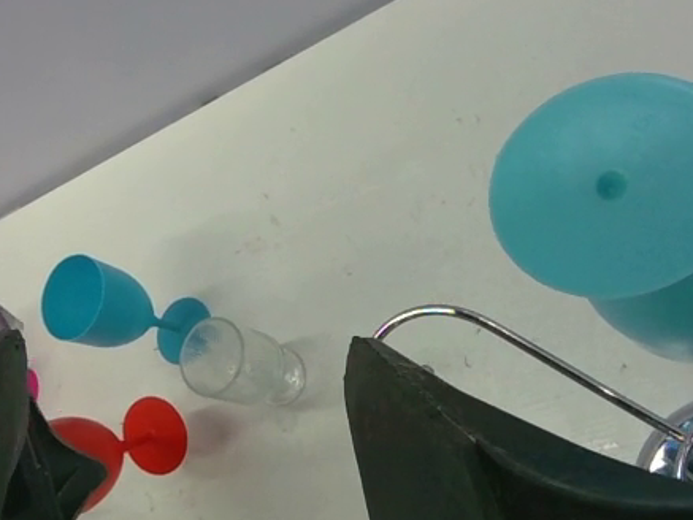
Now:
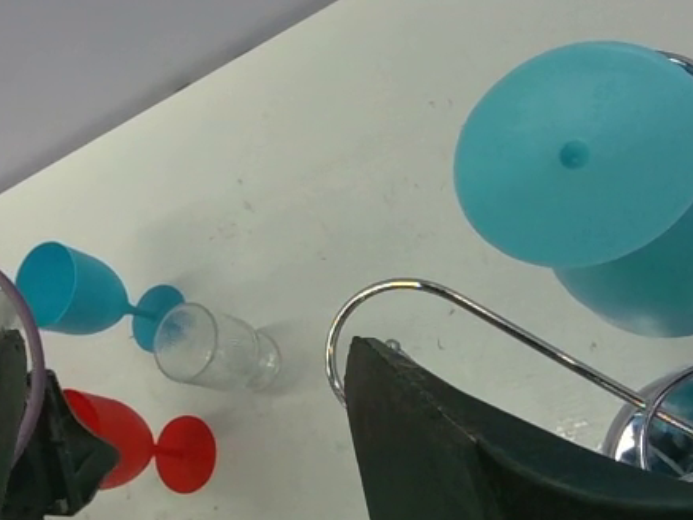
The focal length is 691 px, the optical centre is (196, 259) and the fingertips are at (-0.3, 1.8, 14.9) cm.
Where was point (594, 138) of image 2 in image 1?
[632, 169]
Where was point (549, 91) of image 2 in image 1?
[587, 121]
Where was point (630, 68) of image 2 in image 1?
[669, 101]
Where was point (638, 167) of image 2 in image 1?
[677, 199]
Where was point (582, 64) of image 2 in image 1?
[621, 95]
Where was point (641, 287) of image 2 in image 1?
[678, 316]
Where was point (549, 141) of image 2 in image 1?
[586, 171]
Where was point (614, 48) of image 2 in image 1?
[653, 80]
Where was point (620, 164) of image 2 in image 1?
[659, 195]
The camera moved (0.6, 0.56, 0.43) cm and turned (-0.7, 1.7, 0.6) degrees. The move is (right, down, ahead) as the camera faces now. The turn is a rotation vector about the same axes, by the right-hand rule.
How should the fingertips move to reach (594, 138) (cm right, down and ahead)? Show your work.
Match in image 1: (632, 169)
Lens distortion: small
Corrected for the turn = (632, 169) rotated by (0.7, -1.7, -0.6) degrees = (604, 158)
Shift in y = 158 - 138 = 20 px
Pixels from centre = 158 - 259 = -101 px
Depth = (focal length * move down - pixels from centre * move ahead) / shift = (691 * 0.56 - (-101) * 0.43) / 20 = (386.96 - (-43.43)) / 20 = 430.39 / 20 = 21.5 cm
Right of the camera = (x - centre x) * depth / focal length = (594 - 196) * 21.5 / 691 = 12.4 cm
Down from the camera = (y - centre y) * depth / focal length = (138 - 259) * 21.5 / 691 = -3.8 cm
From the fingertips = (right, down, depth) - fingertips = (12.4, -3.8, 21.5) - (-0.3, 1.8, 14.9) = (12.7, -5.6, 6.6) cm
Would the fingertips close on that exact spot? no
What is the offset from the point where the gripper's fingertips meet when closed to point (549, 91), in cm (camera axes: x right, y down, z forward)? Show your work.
Match in image 1: (587, 121)
Lens distortion: small
Corrected for the turn = (587, 121) rotated by (0.7, -1.7, -0.6) degrees = (560, 111)
Shift in y = 111 - 91 = 20 px
Pixels from centre = 111 - 259 = -148 px
Depth = (focal length * move down - pixels from centre * move ahead) / shift = (691 * 0.56 - (-148) * 0.43) / 20 = (386.96 - (-63.64)) / 20 = 450.6 / 20 = 22.5 cm
Right of the camera ~ 11.6 cm
Down from the camera ~ -5.6 cm
From the fingertips = (right, down, depth) - fingertips = (11.6, -5.6, 22.5) - (-0.3, 1.8, 14.9) = (11.9, -7.4, 7.6) cm
Would the fingertips close on that exact spot? no
